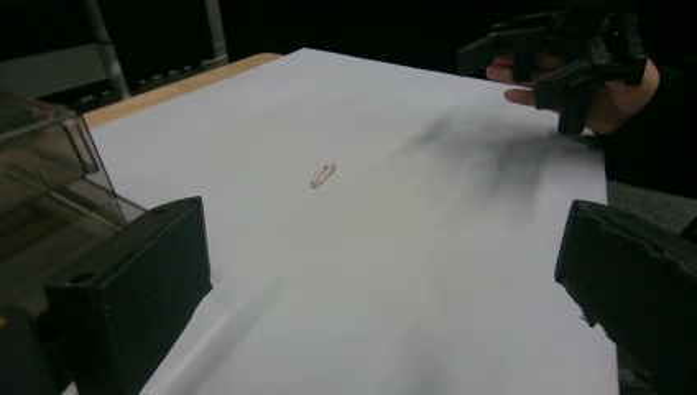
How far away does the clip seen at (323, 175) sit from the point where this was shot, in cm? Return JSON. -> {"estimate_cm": 33.4}
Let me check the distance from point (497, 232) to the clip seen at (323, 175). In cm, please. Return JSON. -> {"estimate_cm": 15.8}
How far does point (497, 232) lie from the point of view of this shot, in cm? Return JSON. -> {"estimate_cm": 27.5}
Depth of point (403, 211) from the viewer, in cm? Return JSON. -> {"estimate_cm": 29.4}
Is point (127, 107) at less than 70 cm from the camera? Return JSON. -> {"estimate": true}
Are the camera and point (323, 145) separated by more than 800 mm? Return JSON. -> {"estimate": false}
